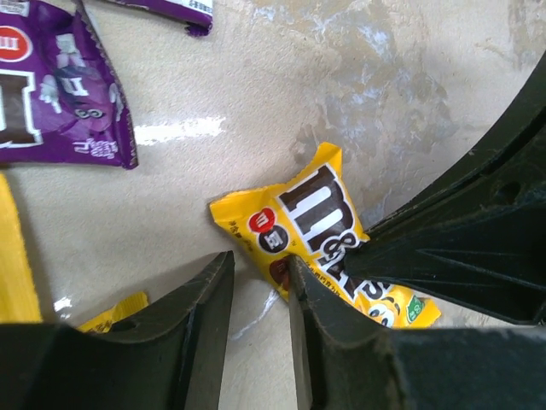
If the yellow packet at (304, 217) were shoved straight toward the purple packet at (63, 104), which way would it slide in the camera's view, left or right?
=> left
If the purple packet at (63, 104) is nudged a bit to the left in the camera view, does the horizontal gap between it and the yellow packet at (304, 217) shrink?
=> no
